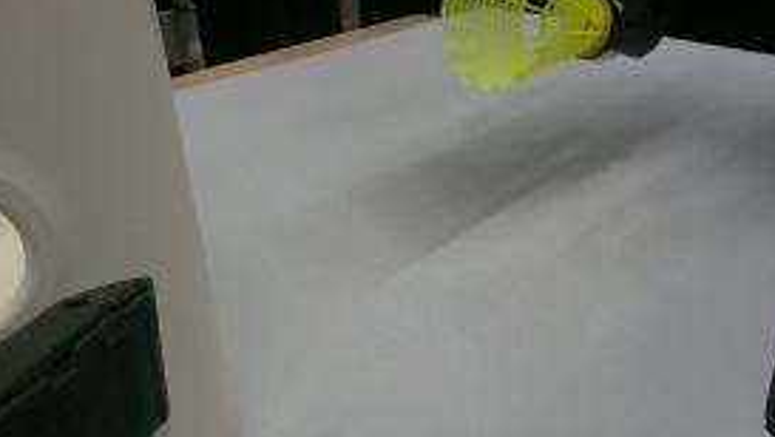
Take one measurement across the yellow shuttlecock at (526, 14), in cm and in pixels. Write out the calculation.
Actual span ≈ 7.2 cm
Opposite edges: (444, 14), (611, 14)
Span in the image = 611 - 444 = 167 px
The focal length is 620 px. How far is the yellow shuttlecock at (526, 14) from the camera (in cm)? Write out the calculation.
Depth = focal length × actual span / span in the image = 620 × 7.2 / 167 = 26.7 cm
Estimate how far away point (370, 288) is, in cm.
26.7
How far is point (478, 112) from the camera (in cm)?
43.4
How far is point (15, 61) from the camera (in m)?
0.103
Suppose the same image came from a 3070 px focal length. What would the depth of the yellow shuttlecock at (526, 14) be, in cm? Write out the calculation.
Depth = focal length × actual span / span in the image = 3070 × 7.2 / 167 = 132.4 cm
